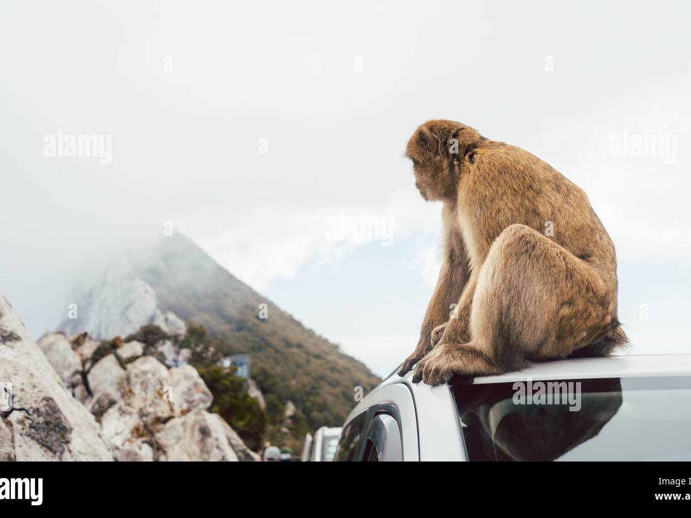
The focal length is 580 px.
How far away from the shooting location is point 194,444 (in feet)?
40.2

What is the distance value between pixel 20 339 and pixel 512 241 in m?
2.66

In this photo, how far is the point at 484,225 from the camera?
2.55 metres

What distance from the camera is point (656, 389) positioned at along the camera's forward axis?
4.39 feet

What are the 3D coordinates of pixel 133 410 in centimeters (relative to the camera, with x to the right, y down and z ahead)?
(-497, 355, 1361)

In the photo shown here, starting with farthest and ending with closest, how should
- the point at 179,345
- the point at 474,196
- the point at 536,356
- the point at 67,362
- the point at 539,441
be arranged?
the point at 179,345
the point at 67,362
the point at 474,196
the point at 536,356
the point at 539,441

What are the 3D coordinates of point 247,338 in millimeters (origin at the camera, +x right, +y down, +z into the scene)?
(-8830, 7126, 52108)

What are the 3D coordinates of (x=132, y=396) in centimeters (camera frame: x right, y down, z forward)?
(-514, 332, 1403)

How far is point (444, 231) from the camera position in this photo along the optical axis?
319cm

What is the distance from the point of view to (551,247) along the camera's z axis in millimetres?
2095

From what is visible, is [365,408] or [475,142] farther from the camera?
[475,142]

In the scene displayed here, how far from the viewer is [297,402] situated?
41.4 metres

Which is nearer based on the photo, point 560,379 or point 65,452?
point 560,379

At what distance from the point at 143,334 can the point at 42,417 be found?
3122cm

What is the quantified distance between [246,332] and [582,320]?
5321cm

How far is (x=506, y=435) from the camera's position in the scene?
129cm

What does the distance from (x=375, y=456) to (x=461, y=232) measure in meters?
1.70

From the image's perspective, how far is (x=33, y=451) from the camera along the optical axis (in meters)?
2.69

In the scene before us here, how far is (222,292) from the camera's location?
62910mm

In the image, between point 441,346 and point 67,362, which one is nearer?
point 441,346

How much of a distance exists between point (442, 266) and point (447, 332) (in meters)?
0.89

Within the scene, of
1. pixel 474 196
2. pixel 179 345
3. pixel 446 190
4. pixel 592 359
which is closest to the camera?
pixel 592 359
